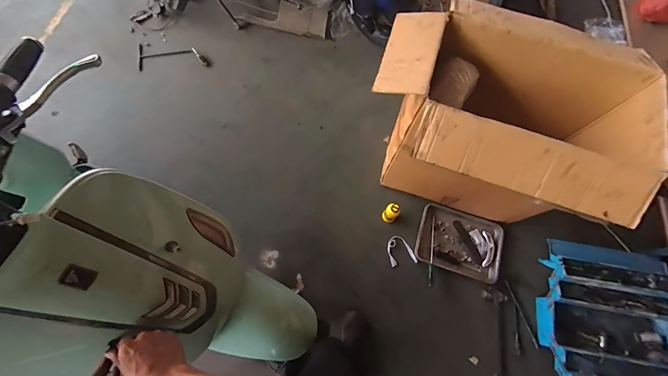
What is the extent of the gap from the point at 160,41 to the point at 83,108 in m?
0.519

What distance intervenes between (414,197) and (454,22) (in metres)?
0.787

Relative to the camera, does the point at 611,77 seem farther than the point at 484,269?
No

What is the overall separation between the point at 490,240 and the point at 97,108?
79.10 inches

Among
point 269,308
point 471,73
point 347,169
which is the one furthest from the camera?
point 347,169

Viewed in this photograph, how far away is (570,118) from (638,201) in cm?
43.2

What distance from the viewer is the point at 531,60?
96.7cm

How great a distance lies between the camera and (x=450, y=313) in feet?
4.373

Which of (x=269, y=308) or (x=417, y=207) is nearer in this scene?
(x=269, y=308)

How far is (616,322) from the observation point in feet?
4.114

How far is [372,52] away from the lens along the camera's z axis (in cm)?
166.3

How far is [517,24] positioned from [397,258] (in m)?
0.982

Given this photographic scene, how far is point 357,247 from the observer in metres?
1.459

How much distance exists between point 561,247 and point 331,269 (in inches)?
38.30

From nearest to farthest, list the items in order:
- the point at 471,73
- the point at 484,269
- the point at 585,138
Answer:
1. the point at 471,73
2. the point at 585,138
3. the point at 484,269

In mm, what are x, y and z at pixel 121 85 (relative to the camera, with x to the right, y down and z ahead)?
(-1057, -510, 1512)

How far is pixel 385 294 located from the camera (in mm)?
1313

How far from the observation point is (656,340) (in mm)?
1195

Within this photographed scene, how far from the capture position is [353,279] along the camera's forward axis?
4.372 ft

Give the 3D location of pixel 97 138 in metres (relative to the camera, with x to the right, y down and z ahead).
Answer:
(-1.220, -0.256, 1.574)

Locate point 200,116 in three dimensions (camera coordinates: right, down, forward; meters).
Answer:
(-0.680, -0.363, 1.549)

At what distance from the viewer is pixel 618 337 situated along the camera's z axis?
1226 millimetres

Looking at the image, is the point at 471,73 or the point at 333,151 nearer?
the point at 471,73
